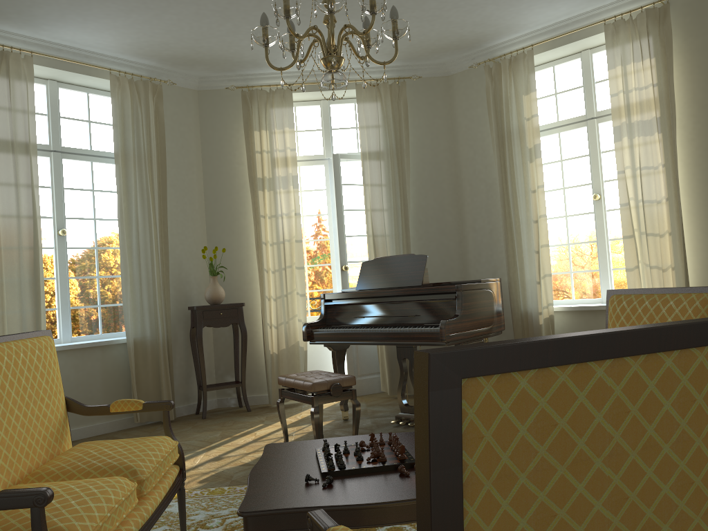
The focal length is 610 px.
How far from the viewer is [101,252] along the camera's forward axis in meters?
6.16

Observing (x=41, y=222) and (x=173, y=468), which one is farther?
(x=41, y=222)

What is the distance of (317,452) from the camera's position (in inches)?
99.9

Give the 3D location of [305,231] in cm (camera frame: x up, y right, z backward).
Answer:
(39, -56, -708)

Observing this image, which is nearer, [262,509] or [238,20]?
[262,509]

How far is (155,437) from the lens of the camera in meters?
2.80

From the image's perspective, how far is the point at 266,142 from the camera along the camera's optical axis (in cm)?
659

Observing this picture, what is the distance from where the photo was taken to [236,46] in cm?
594

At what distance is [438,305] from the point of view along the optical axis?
15.4ft

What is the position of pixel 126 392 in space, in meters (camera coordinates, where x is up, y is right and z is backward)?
(-1.22, -2.19, -5.92)

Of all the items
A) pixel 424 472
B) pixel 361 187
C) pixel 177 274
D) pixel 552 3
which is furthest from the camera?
pixel 361 187

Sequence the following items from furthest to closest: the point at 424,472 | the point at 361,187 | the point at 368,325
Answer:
the point at 361,187
the point at 368,325
the point at 424,472

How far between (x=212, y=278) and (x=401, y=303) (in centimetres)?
232

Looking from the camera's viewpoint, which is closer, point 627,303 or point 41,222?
point 627,303

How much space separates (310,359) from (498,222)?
8.50ft

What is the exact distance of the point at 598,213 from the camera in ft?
19.9

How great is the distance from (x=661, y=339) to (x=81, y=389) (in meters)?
5.61

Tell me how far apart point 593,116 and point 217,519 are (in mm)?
5059

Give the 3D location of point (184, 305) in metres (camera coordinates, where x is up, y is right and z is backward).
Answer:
(-0.43, -1.78, -6.45)

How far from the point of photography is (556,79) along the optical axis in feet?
20.9

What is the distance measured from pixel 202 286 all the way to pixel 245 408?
139 cm

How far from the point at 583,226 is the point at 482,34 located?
7.11ft

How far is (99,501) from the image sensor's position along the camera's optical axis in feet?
6.45
